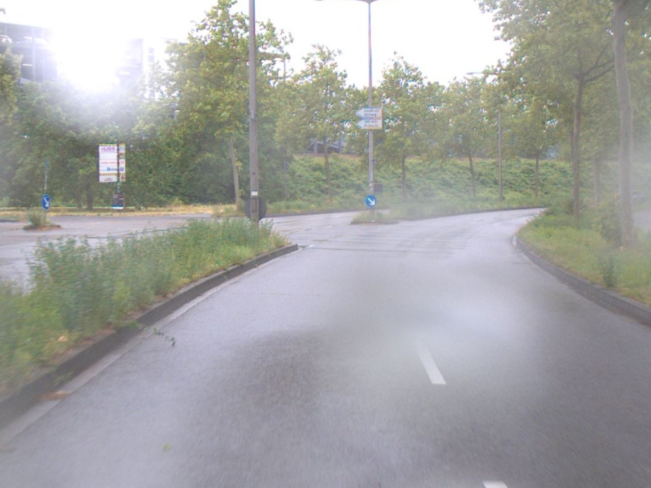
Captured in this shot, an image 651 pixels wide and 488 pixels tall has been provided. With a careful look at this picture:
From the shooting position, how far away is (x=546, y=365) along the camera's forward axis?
33.0 feet

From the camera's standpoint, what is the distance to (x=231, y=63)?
2204 inches

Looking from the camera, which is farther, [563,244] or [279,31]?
[279,31]

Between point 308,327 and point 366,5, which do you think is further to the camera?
point 366,5

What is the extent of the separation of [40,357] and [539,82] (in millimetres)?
44515

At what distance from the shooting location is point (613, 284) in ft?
54.7

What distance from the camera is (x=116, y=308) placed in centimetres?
1065

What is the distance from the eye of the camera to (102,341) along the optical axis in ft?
32.6

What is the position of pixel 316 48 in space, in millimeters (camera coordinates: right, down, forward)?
(-628, -13252, 74612)

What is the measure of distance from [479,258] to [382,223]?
21940 mm

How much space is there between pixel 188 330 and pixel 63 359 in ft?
10.8

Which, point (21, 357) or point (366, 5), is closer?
point (21, 357)

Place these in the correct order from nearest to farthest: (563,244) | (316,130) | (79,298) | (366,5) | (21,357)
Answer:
(21,357)
(79,298)
(563,244)
(366,5)
(316,130)

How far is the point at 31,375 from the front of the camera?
7600 millimetres

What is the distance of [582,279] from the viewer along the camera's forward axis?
18.6m

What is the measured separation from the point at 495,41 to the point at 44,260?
3137cm

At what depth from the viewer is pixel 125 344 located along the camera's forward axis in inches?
414

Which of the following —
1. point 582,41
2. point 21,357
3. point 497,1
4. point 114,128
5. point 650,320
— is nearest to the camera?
point 21,357

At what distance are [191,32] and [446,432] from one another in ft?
170

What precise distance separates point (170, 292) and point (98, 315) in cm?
338

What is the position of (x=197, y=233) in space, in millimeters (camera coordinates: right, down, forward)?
(-2256, -173, 18699)

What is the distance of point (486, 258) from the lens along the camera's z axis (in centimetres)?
2686

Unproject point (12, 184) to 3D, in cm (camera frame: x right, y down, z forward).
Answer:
(-2150, -386, 7218)
